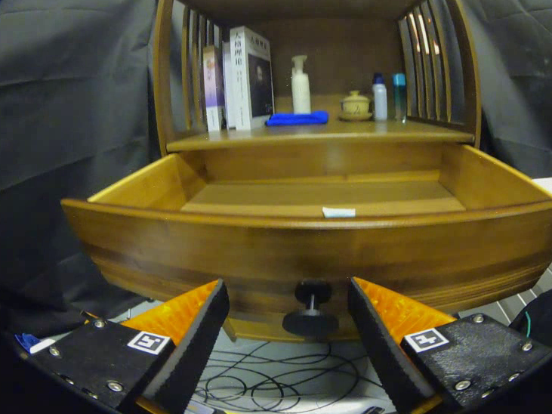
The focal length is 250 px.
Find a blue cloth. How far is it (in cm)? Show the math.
Location: (317, 118)
Endpoints: (268, 119), (327, 116)
Size in the image = √((327 − 268)² + (119 − 116)²) = 59 px
Physical size ≈ 13.5 cm
Distance = focal length × physical size ÷ size in the image = 250 × 13.5 ÷ 59 = 57.2 cm
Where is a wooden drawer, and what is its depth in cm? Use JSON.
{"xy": [266, 186], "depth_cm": 47.2}
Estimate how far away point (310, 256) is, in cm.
15.0
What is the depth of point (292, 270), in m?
0.157
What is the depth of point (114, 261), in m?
0.201
